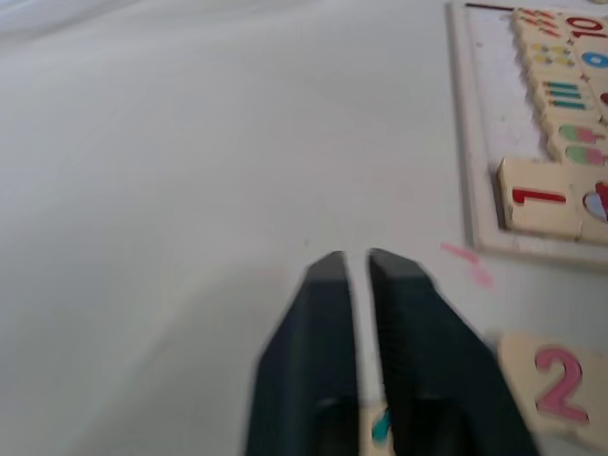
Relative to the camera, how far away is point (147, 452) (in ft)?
0.379

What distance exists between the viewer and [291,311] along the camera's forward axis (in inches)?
3.06

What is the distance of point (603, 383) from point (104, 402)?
0.476ft

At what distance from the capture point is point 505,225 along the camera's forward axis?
0.161 meters

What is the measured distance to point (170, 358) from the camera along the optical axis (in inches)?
5.15

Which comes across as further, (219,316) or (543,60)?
(543,60)

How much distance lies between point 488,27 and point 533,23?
0.085 feet

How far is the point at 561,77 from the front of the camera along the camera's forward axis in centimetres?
21.9

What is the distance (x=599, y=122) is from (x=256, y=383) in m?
0.209

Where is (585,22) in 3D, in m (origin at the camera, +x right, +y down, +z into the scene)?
(0.171, -0.125, 0.254)

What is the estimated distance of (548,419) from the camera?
0.121 m

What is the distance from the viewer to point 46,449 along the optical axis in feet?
0.379

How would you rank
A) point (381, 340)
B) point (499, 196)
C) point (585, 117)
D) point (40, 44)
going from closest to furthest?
point (381, 340)
point (499, 196)
point (585, 117)
point (40, 44)

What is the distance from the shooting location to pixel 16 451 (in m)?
0.115

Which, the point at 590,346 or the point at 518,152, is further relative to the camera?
the point at 518,152

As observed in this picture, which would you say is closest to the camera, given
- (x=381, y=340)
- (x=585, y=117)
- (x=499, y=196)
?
(x=381, y=340)

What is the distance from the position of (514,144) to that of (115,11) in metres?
0.224

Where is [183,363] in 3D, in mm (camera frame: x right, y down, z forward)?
(-35, 40, 130)

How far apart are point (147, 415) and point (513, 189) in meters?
0.149

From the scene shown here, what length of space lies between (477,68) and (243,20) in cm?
13.5

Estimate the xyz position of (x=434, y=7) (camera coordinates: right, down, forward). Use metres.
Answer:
(0.083, -0.141, 0.271)

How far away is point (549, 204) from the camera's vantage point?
0.164 meters

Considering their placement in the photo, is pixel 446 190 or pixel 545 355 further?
pixel 446 190
